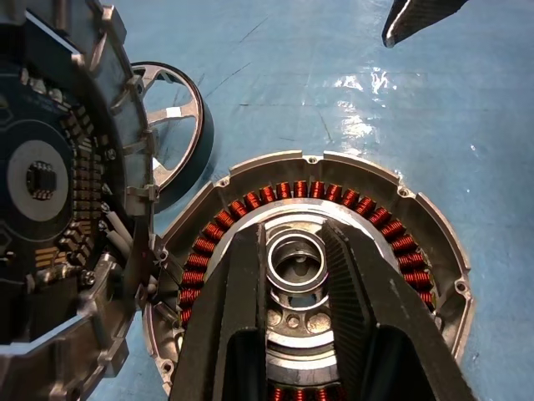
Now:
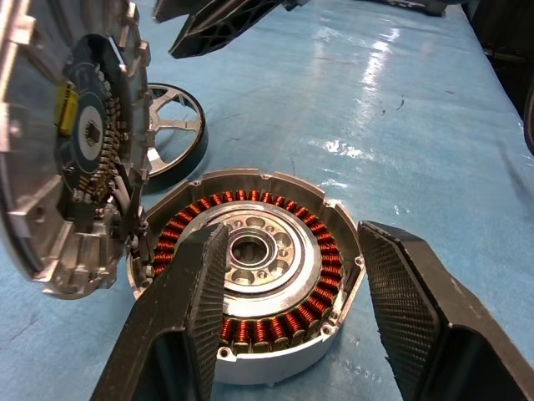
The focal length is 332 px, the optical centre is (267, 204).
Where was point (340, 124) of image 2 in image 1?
[367, 47]
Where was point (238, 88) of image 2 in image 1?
[228, 35]
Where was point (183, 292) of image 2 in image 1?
on the gripper
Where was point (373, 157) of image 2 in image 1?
[421, 82]
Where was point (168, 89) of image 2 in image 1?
[145, 68]
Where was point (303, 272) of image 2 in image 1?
hidden
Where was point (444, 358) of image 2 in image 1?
on the gripper
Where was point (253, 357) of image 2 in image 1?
out of view
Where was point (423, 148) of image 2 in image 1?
[483, 50]
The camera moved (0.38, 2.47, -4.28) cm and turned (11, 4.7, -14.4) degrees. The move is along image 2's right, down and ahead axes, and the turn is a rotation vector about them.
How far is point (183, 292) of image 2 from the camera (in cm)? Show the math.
Same point in image 1: it moves with the camera, so can't triangulate
Estimated depth ~ 6.9 cm
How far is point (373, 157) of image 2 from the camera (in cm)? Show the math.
Same point in image 1: (421, 82)
Lens distortion: small
Without the rotation = (421, 82) rotated by (-11, -4.7, 14.4) degrees = (400, 188)
Parallax in y = 188 - 157 = 31 px
Pixels from centre = 188 - 204 = -16 px
Depth = (focal length * move down - pixels from centre * move ahead) / parallax = (332 * 2.47 - (-16) * (-4.28)) / 31 = (820.04 - 68.48) / 31 = 751.56 / 31 = 24.2 cm
